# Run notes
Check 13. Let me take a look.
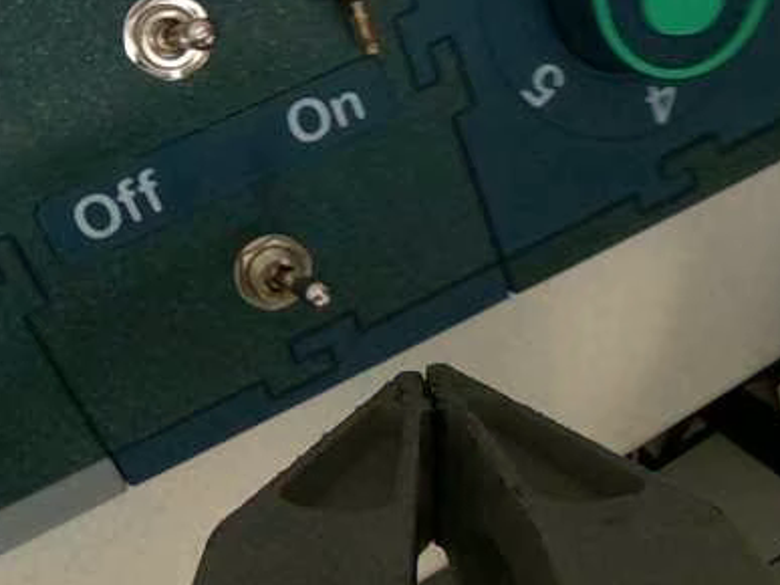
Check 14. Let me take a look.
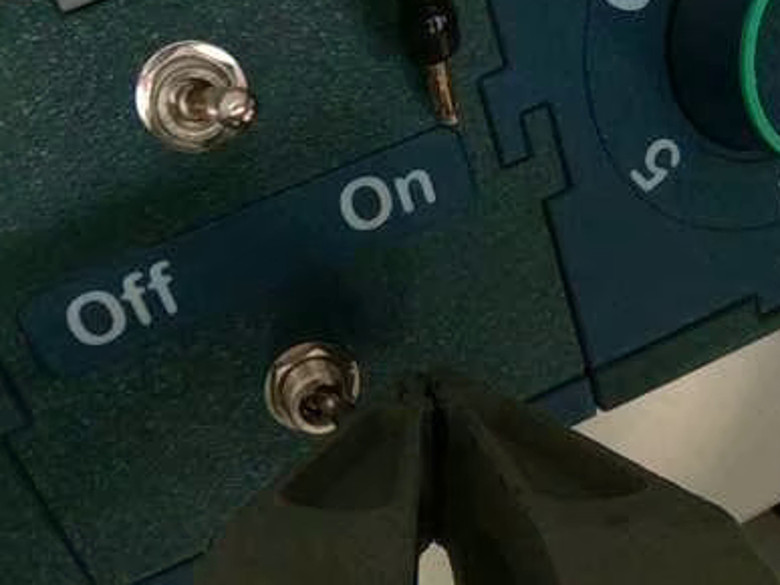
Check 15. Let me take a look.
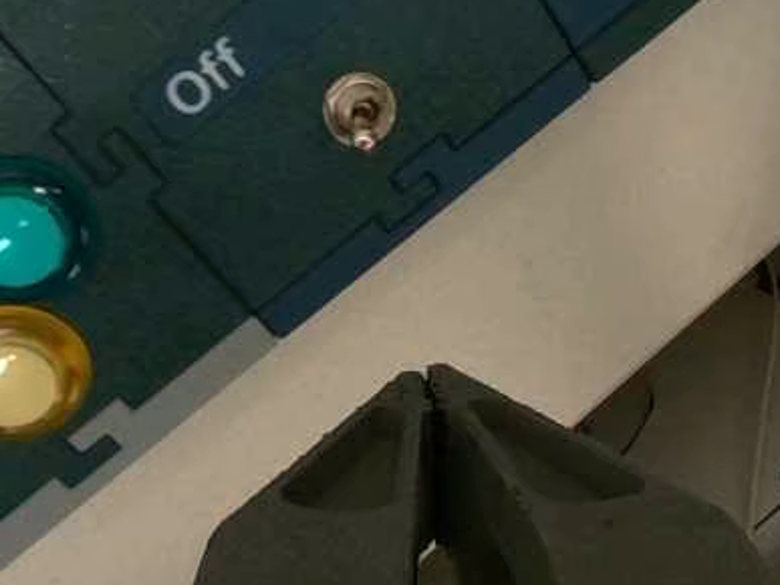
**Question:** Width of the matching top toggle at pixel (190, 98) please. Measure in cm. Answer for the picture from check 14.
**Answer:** Roughly 1.7 centimeters.

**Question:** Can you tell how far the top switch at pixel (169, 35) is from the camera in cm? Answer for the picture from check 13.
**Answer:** Roughly 17.0 centimeters from the viewpoint.

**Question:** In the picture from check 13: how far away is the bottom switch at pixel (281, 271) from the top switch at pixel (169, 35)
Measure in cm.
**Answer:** Around 5.4 centimeters.

